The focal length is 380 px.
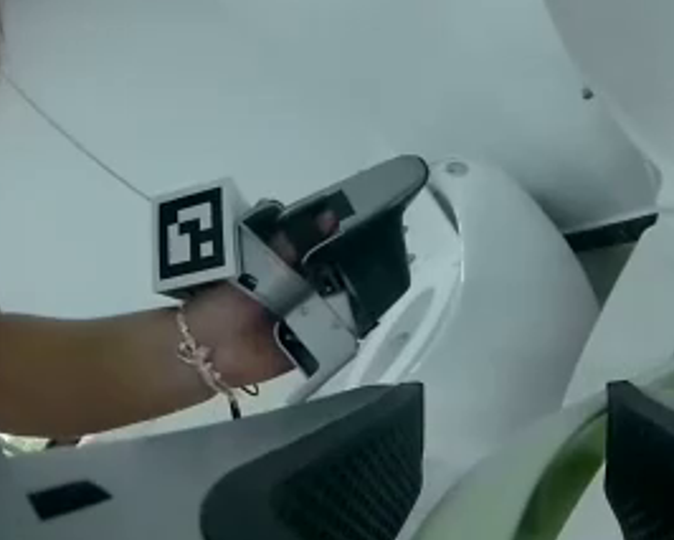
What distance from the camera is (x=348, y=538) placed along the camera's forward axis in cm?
8.9

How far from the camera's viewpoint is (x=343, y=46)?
1.133m

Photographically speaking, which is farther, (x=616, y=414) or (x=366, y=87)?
(x=366, y=87)

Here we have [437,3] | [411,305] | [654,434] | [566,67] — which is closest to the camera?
[654,434]

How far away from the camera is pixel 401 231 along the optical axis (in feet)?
0.974

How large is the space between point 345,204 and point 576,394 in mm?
254

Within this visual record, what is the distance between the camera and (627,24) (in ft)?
0.802

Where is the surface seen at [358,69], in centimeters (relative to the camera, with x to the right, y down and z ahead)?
(3.4, -64.4, 117.8)

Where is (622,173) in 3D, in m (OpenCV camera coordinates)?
(0.665, -0.220, 0.717)

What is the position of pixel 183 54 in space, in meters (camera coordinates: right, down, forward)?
(-0.684, -0.827, 1.504)

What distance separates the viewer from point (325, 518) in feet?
0.270

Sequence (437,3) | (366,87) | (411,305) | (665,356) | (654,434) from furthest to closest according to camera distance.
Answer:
(366,87) → (411,305) → (437,3) → (665,356) → (654,434)

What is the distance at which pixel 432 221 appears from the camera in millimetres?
826

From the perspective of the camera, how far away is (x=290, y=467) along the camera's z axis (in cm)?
7.7

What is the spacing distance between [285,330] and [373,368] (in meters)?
0.722

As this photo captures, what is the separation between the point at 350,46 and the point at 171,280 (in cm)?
109.7

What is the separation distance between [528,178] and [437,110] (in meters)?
0.349

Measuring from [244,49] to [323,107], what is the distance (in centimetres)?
41.8

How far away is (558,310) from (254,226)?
2.321ft

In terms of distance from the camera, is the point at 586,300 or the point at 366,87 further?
the point at 366,87

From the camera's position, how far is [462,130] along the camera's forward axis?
1.044 metres

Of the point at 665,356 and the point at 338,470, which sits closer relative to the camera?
the point at 338,470

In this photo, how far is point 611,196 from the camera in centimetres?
80.2
